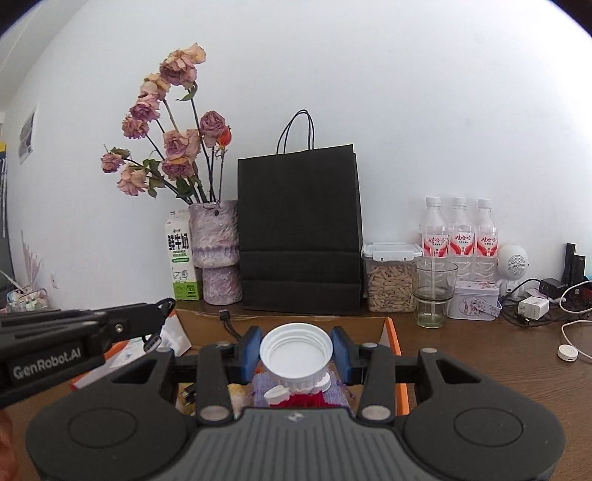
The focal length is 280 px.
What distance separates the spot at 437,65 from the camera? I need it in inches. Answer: 17.7 in
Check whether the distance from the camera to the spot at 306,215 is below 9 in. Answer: no
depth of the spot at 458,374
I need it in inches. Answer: 2.8 in
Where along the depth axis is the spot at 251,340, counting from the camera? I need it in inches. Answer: 4.5 in
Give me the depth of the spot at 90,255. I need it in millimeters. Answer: 921 mm
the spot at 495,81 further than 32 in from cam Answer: no
